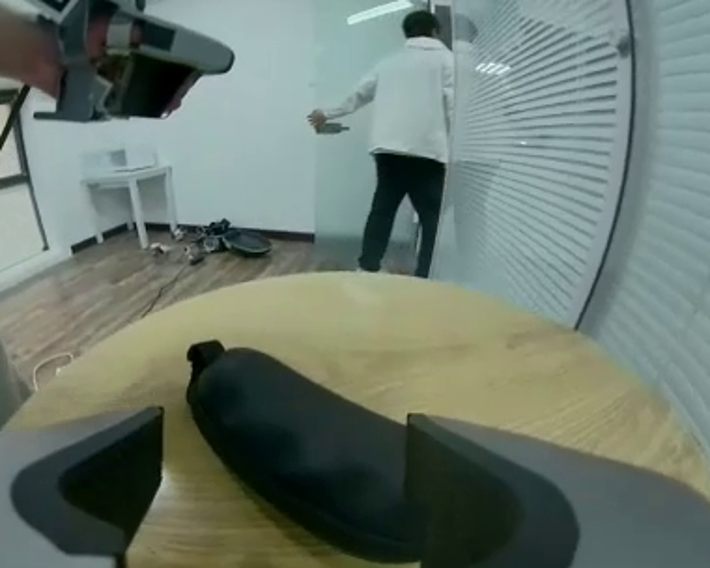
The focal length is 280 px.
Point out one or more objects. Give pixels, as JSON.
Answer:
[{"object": "case", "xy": [301, 445]}]

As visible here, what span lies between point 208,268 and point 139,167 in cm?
149.3

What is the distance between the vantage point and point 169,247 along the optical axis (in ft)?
7.86

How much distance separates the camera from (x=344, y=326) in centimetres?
29.2

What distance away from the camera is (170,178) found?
2.53 meters

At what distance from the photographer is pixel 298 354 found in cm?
24.6

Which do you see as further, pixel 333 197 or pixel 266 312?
pixel 333 197

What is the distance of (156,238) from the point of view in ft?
8.45

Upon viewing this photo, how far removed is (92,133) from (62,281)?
1.77 meters

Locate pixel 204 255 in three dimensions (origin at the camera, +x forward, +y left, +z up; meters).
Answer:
(2.286, 1.343, 0.266)

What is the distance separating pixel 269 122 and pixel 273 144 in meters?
0.21

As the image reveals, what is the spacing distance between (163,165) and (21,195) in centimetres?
155.7

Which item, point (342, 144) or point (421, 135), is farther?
point (342, 144)

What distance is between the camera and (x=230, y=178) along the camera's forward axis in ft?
8.21

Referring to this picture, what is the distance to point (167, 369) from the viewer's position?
19.7 centimetres

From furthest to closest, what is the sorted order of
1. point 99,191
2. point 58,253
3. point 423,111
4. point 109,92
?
1. point 99,191
2. point 58,253
3. point 423,111
4. point 109,92

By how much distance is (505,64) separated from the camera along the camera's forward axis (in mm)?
688

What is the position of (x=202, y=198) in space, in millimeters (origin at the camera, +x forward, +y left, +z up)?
(2626, 1586, 927)
